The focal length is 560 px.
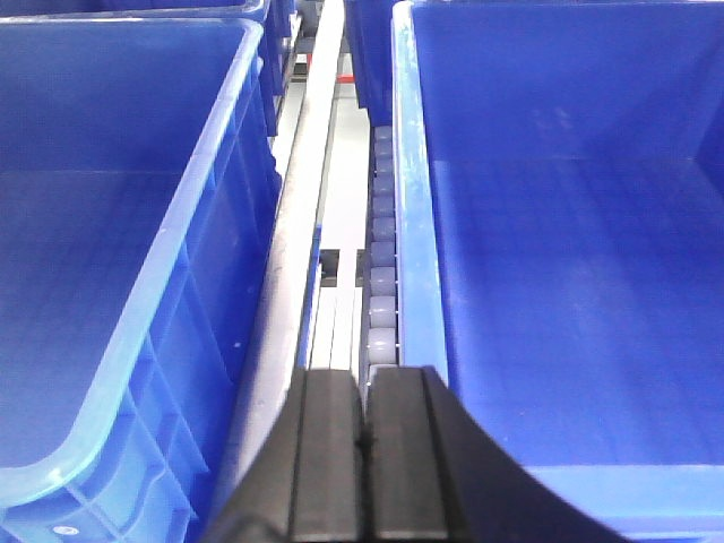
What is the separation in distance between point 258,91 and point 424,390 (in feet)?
1.37

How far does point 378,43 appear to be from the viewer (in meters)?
0.62

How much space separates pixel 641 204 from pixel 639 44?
15.0cm

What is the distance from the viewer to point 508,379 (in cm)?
40.8

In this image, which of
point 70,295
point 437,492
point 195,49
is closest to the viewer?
point 437,492

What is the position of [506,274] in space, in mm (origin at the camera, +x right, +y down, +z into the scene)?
(126, 19, 488)

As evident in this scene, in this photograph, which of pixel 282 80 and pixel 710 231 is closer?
pixel 710 231

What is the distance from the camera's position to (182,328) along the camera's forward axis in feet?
1.00

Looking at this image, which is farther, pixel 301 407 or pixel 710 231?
pixel 710 231

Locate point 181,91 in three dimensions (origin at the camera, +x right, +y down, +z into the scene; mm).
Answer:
(-171, -154, 533)

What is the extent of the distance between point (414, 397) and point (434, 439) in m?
0.01

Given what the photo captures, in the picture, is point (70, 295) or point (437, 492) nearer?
point (437, 492)

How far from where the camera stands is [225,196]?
1.263 feet

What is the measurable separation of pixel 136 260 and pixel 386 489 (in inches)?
18.51

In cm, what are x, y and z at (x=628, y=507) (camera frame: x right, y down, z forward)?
(8.6, 8.2, 18.1)

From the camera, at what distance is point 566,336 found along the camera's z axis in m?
0.43

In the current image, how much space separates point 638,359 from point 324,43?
62.1 centimetres

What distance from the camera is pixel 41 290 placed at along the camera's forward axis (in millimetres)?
478

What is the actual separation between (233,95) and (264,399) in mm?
216

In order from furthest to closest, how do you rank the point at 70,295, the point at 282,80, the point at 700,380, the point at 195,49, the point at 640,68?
the point at 282,80, the point at 640,68, the point at 195,49, the point at 70,295, the point at 700,380

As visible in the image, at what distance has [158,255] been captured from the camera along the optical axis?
28.6cm

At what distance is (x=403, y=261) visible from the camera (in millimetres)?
264

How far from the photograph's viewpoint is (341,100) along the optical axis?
0.74m
